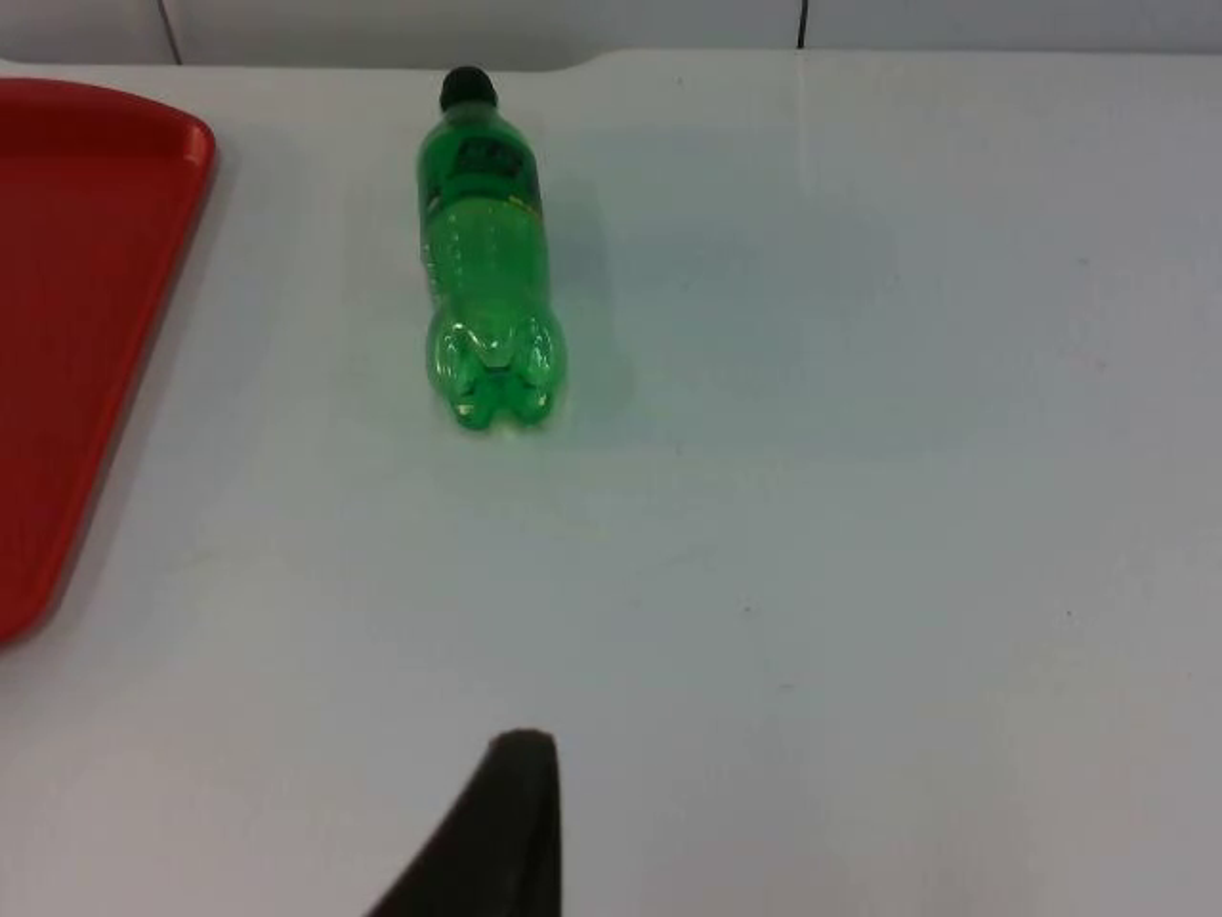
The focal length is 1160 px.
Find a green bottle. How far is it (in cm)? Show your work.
Location: (493, 333)
Edge pixels: (423, 250), (545, 244)
Size in pixels = √((545 − 423)² + (250 − 244)²) = 122 px
Physical size ≈ 5.6 cm
Depth = focal length × physical size ÷ size in pixels = 1160 × 5.6 ÷ 122 = 53.2 cm
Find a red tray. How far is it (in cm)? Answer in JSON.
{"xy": [104, 167], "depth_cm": 65.1}
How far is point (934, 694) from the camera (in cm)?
43.3
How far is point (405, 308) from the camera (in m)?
0.58
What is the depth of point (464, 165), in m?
0.55
